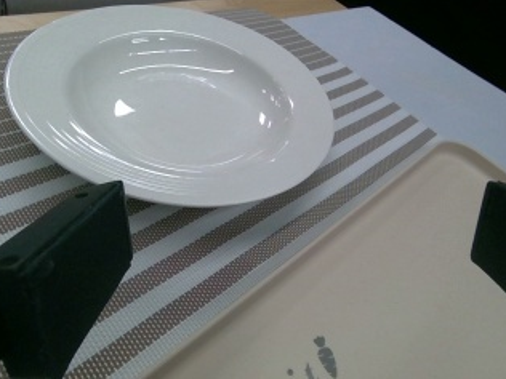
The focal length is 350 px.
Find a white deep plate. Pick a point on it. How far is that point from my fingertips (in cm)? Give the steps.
Where the fingertips would meet: pixel (295, 193), depth ~ 11.2 cm
White deep plate: pixel (160, 99), depth ~ 26.4 cm
Ahead = object depth - fingertip depth = 26.4 - 11.2 = 15.2 cm
Right of the fingertips ~ -8.8 cm
Down from the fingertips ~ -6.9 cm
Distance = sqrt(ahead**2 + right**2 + down**2) = sqrt(15.2**2 + (-8.8)**2 + (-6.9)**2) = 18.9 cm
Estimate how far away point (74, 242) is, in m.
0.064
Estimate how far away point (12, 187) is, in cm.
19.2
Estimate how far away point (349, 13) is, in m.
0.512
